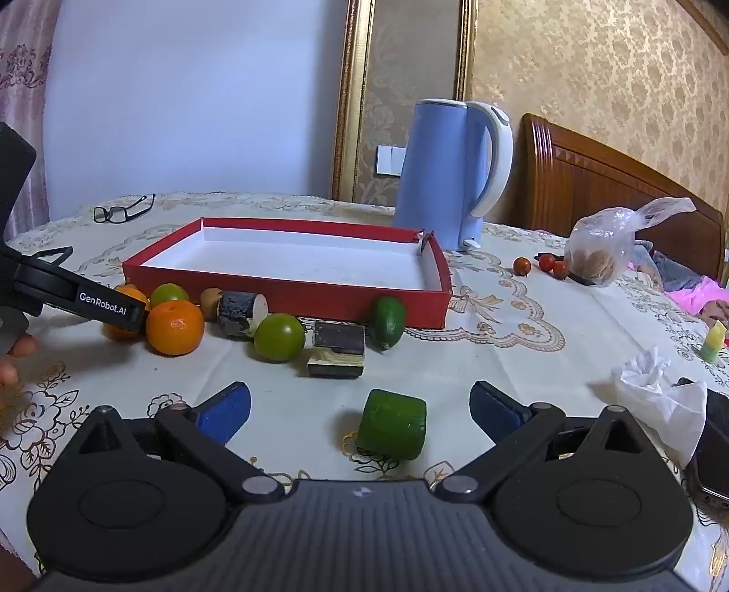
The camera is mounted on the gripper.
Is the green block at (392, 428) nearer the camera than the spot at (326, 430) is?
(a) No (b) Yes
b
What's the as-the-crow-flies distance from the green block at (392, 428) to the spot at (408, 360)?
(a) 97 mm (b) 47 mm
a
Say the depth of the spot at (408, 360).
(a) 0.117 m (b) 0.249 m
b
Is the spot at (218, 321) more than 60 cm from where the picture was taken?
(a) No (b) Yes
a
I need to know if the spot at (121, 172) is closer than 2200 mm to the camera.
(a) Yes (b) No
a
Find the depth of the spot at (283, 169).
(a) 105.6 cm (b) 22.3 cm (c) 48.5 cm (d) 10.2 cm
a
